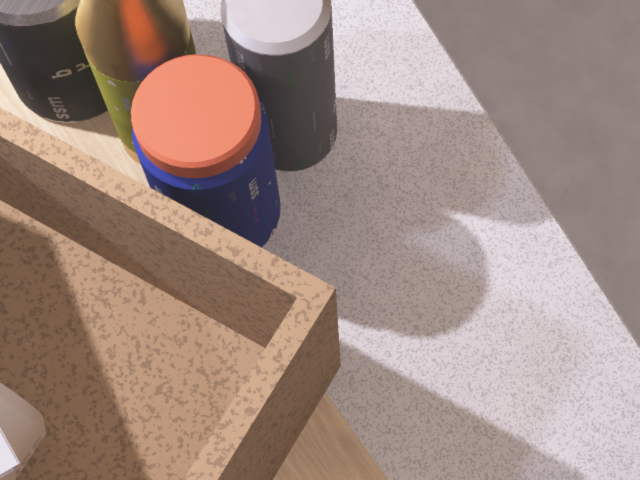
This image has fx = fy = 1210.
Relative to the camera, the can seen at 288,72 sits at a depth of 58 cm.
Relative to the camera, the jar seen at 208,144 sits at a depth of 56 cm.
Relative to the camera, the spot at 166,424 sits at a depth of 63 cm.
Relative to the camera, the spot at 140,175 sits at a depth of 69 cm.
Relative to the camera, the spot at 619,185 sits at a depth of 140 cm.
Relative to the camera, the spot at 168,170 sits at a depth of 56 cm.
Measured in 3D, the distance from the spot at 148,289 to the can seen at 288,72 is 15 cm.
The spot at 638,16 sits 149 cm from the camera.
